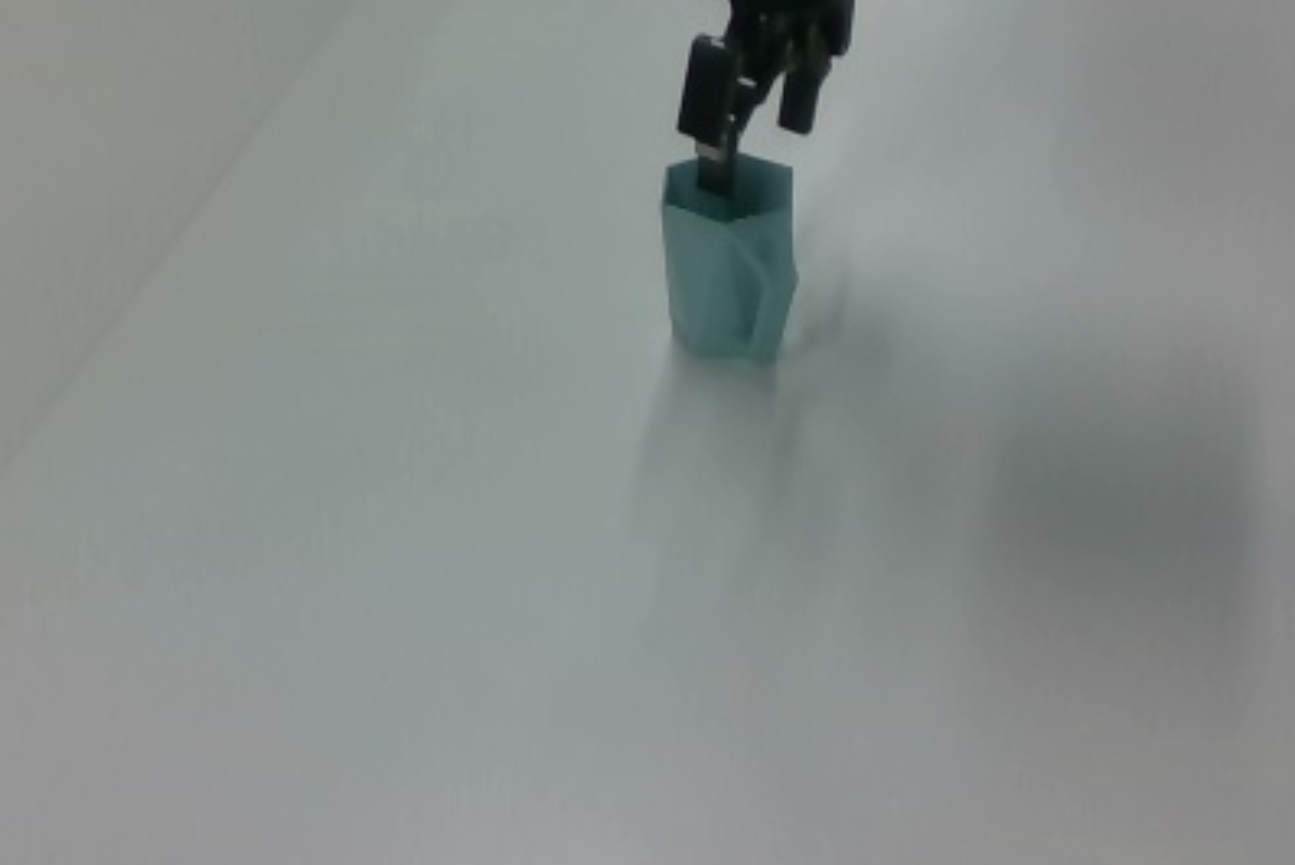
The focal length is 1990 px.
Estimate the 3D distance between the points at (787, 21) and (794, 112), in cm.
9.9
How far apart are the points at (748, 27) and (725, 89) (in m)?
0.041
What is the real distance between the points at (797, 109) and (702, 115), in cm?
11.8
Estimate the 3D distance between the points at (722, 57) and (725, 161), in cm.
7.7
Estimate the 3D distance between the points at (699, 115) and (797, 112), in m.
0.120
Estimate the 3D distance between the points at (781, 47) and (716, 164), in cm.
7.5
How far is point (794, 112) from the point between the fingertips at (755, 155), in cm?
4.5
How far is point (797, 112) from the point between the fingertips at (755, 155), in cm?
4.5
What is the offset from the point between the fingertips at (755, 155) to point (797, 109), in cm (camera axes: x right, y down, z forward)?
2.9, -3.0, 1.8
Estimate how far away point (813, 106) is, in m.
1.203
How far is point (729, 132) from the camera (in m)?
1.128
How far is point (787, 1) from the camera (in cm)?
109.3
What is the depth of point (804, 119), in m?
1.211
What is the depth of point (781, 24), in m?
1.122
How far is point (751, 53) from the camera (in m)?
1.115
